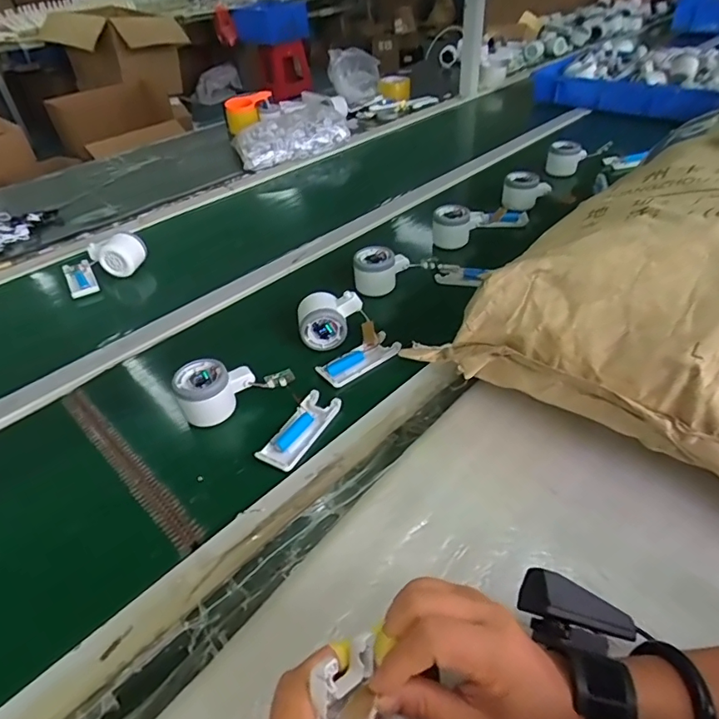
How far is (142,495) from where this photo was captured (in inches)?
19.02

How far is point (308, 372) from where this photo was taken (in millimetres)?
594

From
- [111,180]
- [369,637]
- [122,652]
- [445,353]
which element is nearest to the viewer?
[369,637]

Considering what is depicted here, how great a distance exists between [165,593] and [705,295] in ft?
1.54

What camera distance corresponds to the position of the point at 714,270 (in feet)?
1.18

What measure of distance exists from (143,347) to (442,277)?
0.43m

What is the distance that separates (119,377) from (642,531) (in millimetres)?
593

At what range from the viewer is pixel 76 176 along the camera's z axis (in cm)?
113.8

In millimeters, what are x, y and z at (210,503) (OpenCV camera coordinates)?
(-141, 137, 471)

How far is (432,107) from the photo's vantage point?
4.646 feet

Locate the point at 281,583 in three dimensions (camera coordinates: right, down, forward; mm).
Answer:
(-63, 180, 400)

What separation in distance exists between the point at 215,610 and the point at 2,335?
1.844ft

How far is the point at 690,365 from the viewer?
35.5 cm

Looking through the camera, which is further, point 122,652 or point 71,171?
point 71,171

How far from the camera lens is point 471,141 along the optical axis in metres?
1.55

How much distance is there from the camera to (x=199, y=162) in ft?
3.95

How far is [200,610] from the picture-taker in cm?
39.3

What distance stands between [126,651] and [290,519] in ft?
0.51

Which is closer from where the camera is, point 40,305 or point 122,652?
point 122,652

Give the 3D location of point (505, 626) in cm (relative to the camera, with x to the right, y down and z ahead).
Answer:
(7.7, 14.1, 26.4)

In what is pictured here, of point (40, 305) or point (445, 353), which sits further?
point (40, 305)

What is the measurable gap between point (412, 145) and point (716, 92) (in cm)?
76.1

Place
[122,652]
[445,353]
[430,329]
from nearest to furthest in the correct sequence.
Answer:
[122,652] → [445,353] → [430,329]
